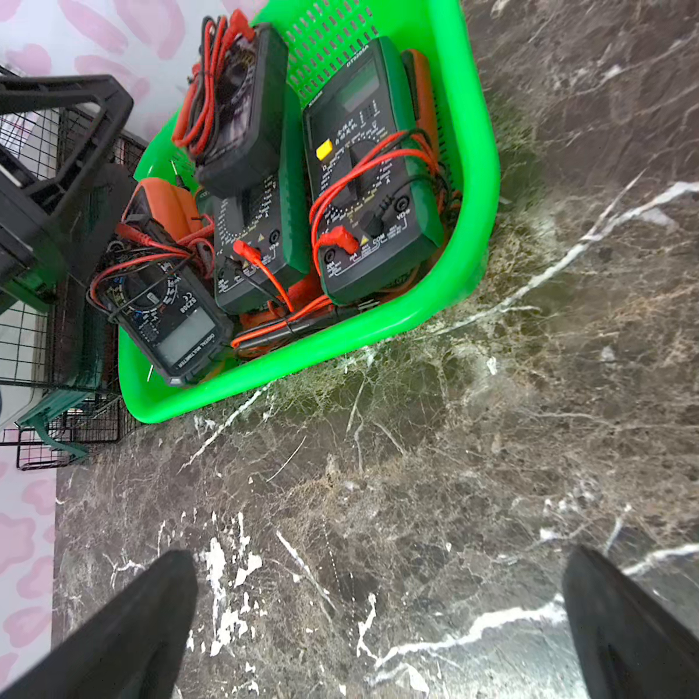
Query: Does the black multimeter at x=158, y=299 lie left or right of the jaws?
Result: left
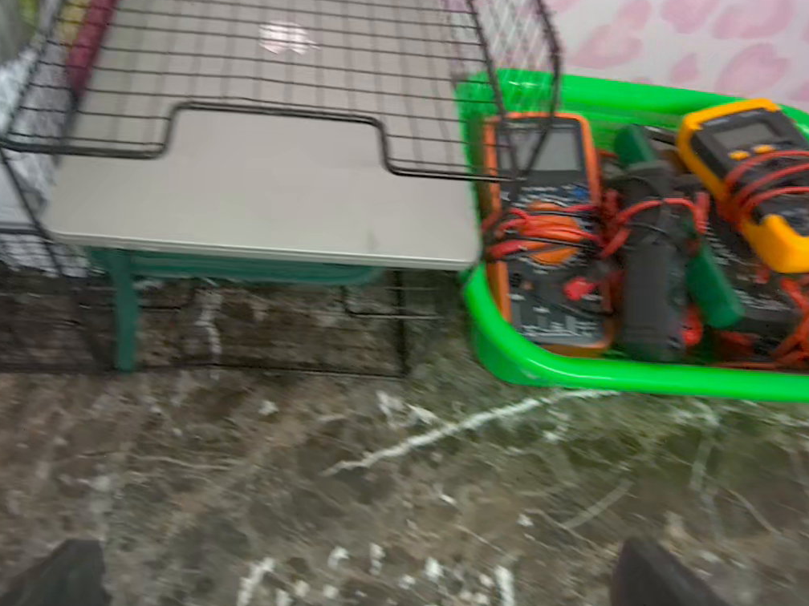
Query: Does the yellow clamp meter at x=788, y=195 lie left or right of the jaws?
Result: right
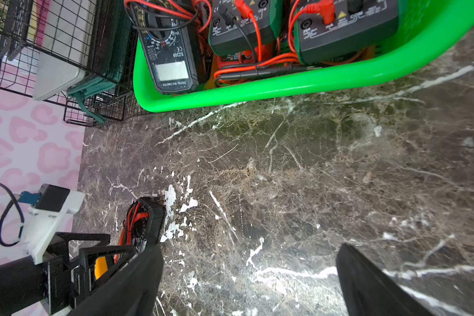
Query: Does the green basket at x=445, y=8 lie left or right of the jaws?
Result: right
